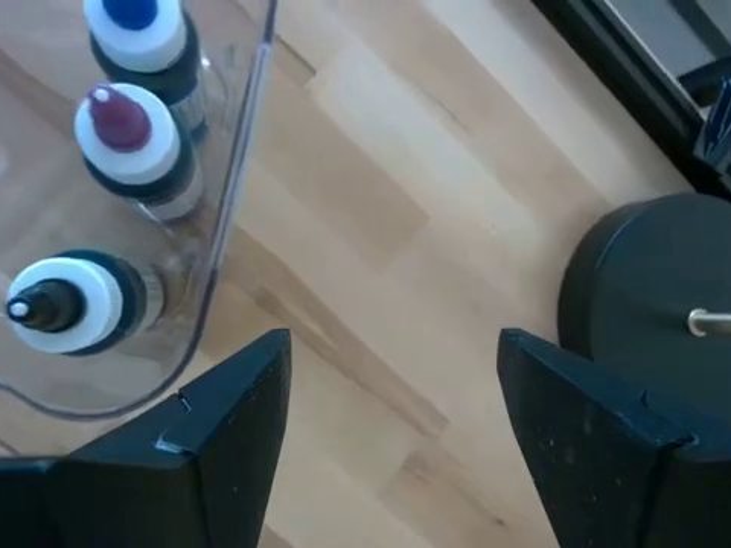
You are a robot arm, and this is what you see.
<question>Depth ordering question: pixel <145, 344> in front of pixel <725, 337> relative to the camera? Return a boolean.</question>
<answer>true</answer>
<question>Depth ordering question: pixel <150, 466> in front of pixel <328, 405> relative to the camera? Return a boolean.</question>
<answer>true</answer>
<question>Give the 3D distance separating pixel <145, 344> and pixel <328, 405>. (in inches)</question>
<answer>3.7 inches</answer>
